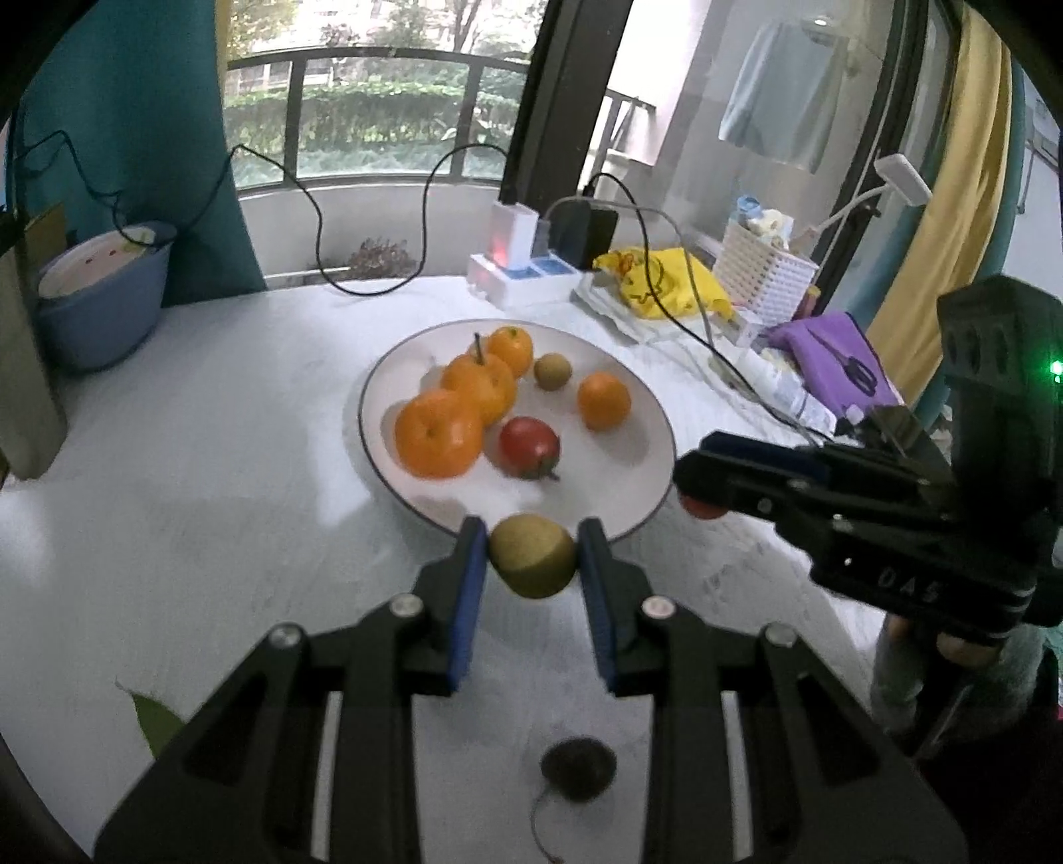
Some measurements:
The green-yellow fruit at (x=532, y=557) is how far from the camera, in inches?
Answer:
4
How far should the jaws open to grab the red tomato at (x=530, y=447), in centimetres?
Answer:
3
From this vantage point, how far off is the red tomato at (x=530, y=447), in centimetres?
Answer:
20
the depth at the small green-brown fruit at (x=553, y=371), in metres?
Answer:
0.26
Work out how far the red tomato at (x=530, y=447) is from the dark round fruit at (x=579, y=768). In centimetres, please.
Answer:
15
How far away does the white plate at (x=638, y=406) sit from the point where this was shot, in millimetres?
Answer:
255
